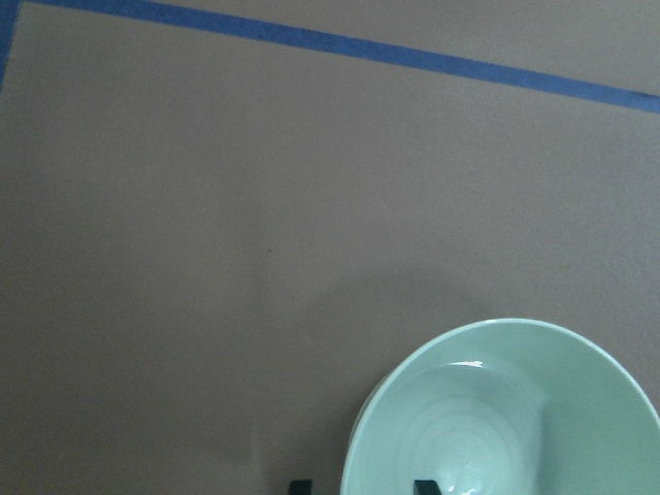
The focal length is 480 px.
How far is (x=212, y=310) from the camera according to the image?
0.19 metres

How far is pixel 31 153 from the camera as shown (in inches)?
7.47

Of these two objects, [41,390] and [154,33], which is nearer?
[41,390]

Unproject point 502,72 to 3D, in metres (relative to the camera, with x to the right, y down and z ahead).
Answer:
(0.084, -0.086, 0.233)

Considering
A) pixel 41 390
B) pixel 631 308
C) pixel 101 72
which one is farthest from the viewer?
pixel 631 308

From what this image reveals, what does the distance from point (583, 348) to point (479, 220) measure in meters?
0.07

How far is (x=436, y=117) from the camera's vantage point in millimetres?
223

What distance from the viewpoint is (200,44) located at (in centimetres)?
20.9

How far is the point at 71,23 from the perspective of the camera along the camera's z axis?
201mm

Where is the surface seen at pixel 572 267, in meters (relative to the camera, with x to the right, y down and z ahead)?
(0.113, 0.008, 0.223)

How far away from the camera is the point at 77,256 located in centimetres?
18.6

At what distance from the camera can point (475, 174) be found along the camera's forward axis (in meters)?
0.22

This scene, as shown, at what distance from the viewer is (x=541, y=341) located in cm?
18.7

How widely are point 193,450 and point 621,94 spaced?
261 mm

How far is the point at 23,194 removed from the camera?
0.613 feet

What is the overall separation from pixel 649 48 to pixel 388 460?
0.808 feet

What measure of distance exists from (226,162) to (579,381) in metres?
0.17

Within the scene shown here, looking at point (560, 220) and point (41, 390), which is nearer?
point (41, 390)

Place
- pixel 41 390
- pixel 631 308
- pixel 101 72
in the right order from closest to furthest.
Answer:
pixel 41 390, pixel 101 72, pixel 631 308

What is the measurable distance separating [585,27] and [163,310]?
248 mm

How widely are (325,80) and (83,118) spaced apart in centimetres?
10.3

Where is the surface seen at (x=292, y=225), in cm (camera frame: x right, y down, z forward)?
(-1.6, -1.1, 20.3)

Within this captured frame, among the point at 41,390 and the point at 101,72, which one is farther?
the point at 101,72
